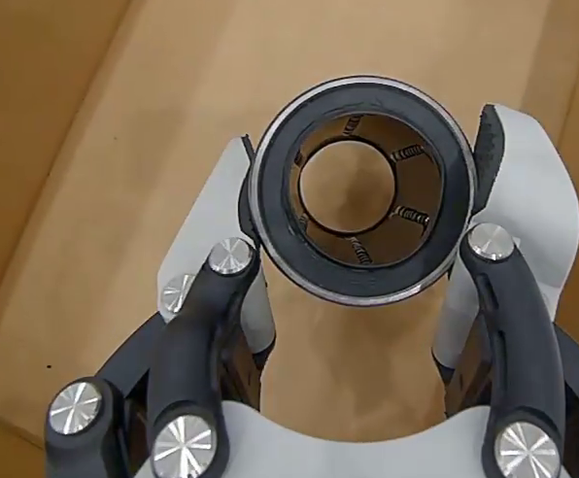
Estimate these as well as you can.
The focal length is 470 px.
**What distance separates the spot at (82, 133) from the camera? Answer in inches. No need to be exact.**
Estimated at 9in.

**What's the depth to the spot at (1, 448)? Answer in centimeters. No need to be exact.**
Maybe 21cm.

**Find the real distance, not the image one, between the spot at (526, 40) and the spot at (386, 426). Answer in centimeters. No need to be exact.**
It comes to 16cm.

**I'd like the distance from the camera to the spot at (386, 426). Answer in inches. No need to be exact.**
Approximately 7in.

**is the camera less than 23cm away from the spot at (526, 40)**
Yep.

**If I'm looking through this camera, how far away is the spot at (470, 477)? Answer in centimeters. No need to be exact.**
Approximately 6cm.

